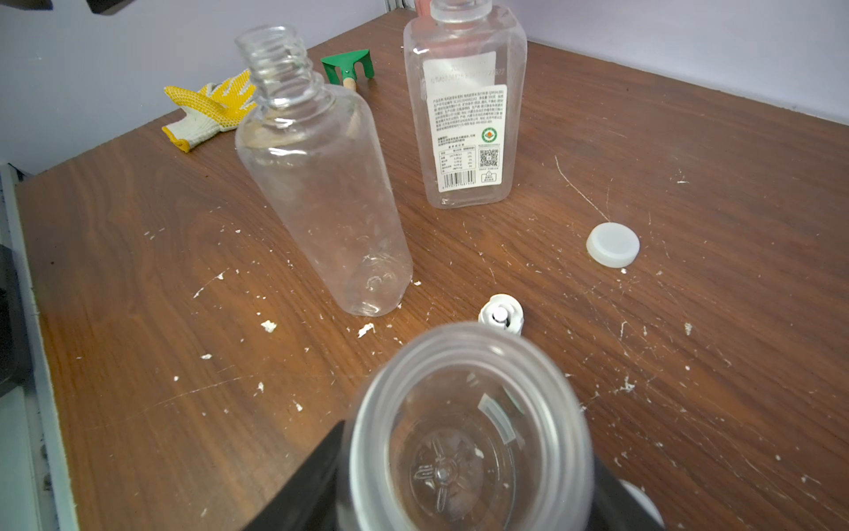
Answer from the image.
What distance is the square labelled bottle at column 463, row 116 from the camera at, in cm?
I'd say 23.8 cm.
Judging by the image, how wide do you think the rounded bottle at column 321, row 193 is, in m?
I'd say 0.070 m.
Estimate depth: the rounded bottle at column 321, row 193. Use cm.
16.0 cm from the camera.
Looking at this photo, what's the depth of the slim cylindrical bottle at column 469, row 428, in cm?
Approximately 7.9 cm.
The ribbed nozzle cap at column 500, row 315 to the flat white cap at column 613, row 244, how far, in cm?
Best guess: 13.0 cm.
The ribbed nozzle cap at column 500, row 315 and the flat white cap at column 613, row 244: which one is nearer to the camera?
The ribbed nozzle cap is the nearer one.
